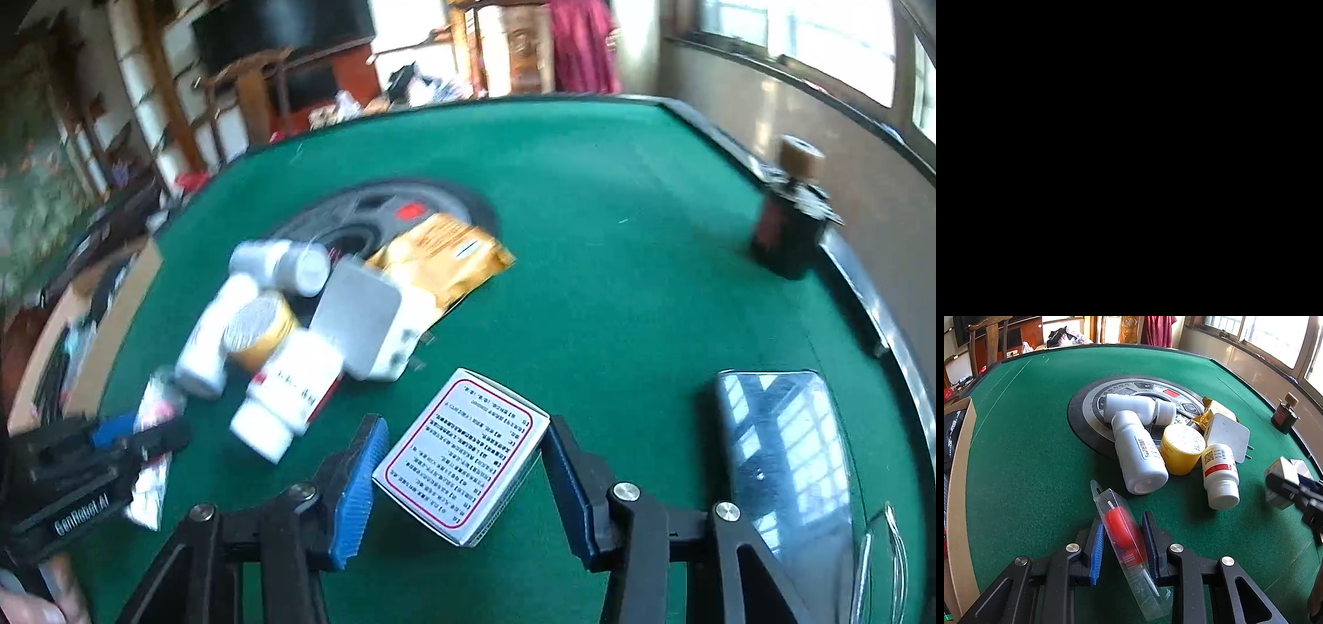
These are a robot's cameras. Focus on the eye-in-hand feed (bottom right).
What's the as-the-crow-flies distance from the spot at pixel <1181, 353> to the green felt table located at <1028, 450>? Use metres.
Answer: Around 0.620 m
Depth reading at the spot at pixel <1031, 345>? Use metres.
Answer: Around 1.363 m
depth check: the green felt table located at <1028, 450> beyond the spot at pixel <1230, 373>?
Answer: Nope
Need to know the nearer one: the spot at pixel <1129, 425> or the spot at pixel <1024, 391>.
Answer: The spot at pixel <1129, 425>
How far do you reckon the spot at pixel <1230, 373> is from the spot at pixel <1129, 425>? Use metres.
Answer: Around 0.573 m
